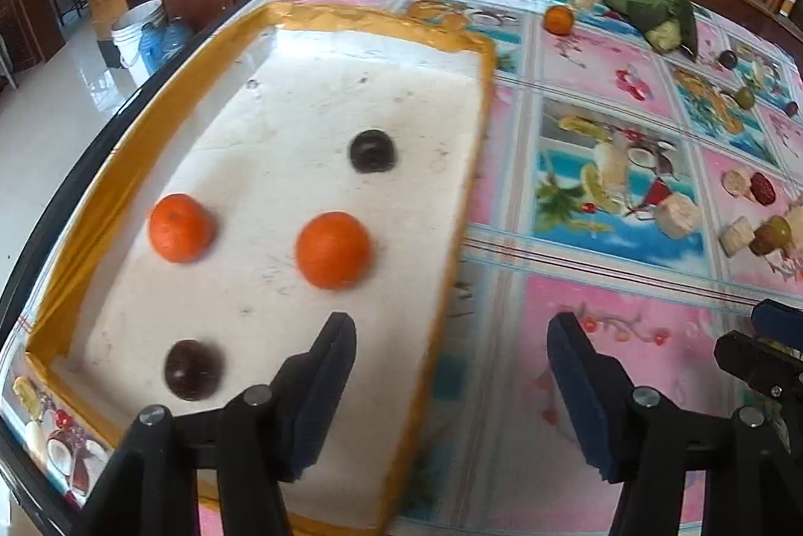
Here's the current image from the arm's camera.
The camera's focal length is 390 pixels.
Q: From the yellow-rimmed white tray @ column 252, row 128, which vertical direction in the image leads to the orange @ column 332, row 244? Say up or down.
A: down
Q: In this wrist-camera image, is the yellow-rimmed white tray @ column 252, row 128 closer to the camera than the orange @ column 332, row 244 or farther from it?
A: farther
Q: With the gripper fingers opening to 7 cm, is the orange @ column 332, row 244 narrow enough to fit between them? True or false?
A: True.
